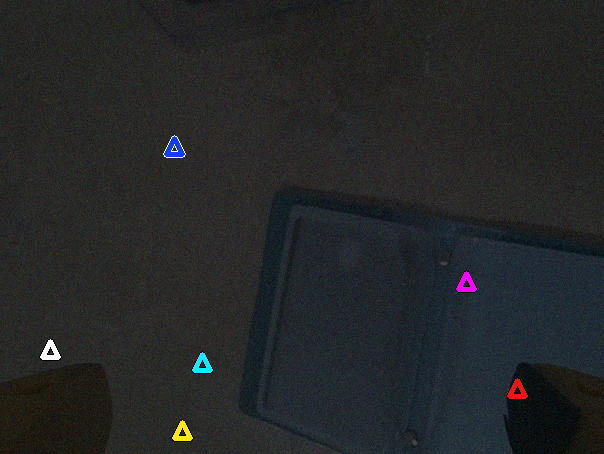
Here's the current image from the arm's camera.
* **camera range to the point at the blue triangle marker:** 271 mm
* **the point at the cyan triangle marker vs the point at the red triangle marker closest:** The point at the red triangle marker
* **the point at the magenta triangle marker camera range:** 196 mm
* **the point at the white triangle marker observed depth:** 311 mm
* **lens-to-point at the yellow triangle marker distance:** 265 mm
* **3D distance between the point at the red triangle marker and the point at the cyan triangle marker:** 193 mm
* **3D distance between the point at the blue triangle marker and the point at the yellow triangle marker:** 145 mm
